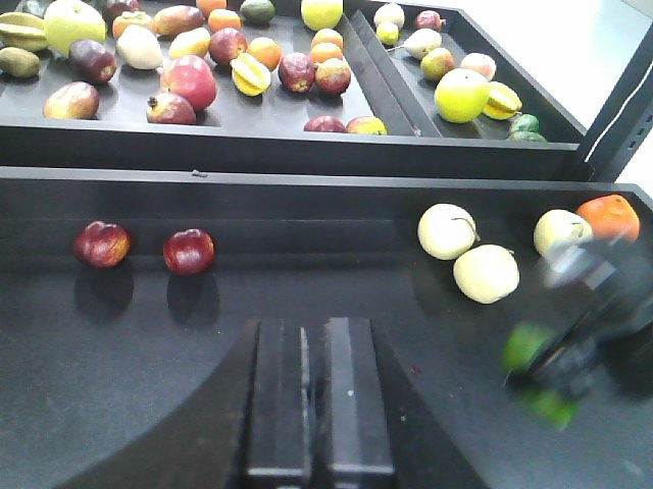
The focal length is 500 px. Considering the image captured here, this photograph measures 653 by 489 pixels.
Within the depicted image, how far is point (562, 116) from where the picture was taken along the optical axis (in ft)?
3.31

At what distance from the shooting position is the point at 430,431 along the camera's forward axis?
81 millimetres

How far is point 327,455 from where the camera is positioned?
0.08m

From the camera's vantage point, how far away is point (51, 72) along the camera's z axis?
0.94 m

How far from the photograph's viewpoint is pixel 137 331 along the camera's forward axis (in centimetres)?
57.4

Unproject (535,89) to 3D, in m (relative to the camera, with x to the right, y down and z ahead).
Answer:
(0.478, -0.282, 1.086)

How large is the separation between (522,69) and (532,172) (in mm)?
345

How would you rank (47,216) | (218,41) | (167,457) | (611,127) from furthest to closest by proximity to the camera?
(218,41) → (611,127) → (47,216) → (167,457)

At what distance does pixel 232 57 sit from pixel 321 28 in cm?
35.0

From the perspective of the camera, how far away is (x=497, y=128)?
3.483 feet

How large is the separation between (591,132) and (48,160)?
0.87 metres

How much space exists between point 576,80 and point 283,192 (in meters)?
1.12

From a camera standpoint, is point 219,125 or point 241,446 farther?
point 219,125

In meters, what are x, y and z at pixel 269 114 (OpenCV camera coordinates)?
(-0.080, -0.204, 0.965)

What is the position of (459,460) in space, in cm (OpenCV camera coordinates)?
(2.2, 3.6, 7.5)

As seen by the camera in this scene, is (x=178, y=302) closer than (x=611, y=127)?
Yes

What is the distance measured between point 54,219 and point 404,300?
47.9 centimetres

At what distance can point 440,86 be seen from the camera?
3.397 feet

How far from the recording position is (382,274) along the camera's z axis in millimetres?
705

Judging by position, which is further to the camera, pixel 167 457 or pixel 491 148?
pixel 491 148

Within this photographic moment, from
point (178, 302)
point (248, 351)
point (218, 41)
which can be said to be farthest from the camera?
point (218, 41)

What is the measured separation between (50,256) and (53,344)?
0.13m

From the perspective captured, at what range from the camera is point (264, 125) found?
0.93 m
